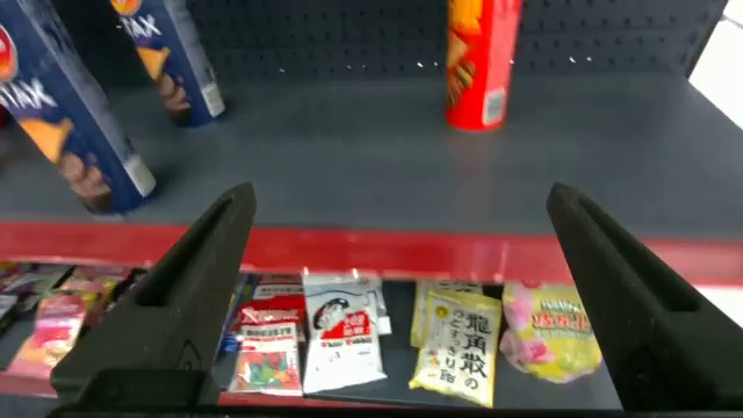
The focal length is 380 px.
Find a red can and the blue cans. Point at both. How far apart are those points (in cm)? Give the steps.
Red can: pixel (481, 64), depth ≈ 36.3 cm
Blue cans: pixel (71, 116), depth ≈ 29.0 cm
Offset in the image plane ≈ 34.0 cm
Depth offset = 36.3 - 29.0 = 7.3 cm
Straight-line distance = √(offset in the image plane² + depth offset²) = √(34.0² + 7.3²) = 34.8 cm
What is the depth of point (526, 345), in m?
0.592
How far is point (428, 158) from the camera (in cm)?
38.9
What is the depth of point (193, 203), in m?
0.364
